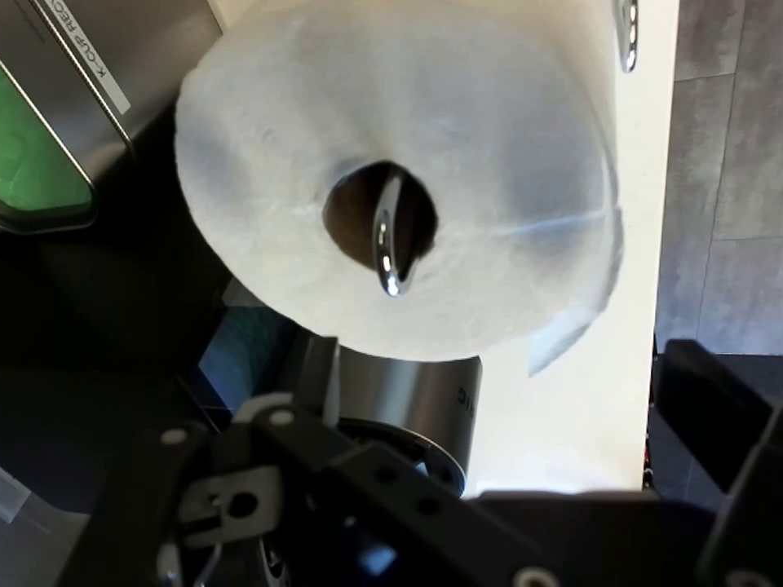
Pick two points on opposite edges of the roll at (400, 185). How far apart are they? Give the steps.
Physical size: about 14.2 cm
Edges: (182, 185), (616, 185)
Apparent size = 616 - 182 = 434 px
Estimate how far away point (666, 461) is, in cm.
245.0
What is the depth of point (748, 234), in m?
1.568
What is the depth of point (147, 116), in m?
0.429
